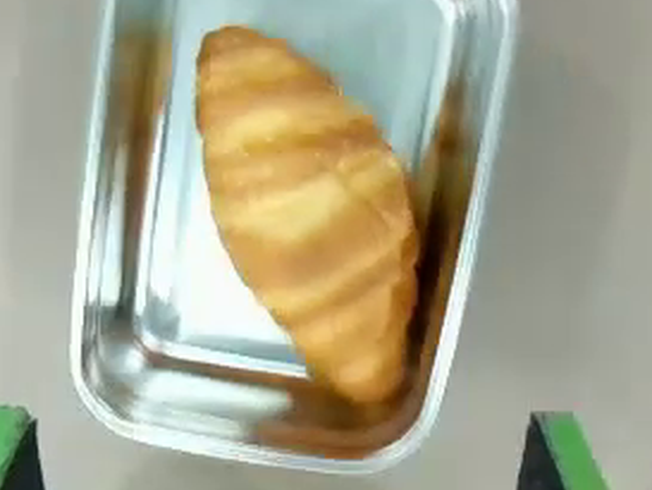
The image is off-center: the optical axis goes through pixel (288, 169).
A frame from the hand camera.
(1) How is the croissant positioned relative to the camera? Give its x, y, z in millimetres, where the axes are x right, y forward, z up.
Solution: (5, 280, -2)
